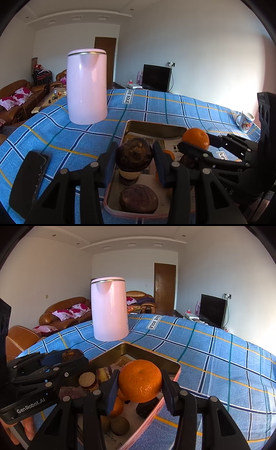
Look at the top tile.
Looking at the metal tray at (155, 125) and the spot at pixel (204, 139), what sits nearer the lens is the spot at pixel (204, 139).
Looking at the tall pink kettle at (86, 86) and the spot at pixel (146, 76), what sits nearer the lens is the tall pink kettle at (86, 86).
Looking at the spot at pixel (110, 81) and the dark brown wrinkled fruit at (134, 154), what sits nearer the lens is the dark brown wrinkled fruit at (134, 154).
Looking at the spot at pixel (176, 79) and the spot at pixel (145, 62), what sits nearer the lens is the spot at pixel (176, 79).
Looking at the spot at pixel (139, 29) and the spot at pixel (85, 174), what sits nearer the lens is the spot at pixel (85, 174).
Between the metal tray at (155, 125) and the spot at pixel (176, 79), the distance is 63.8 inches.
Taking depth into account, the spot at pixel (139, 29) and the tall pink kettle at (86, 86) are 118.5 inches apart.
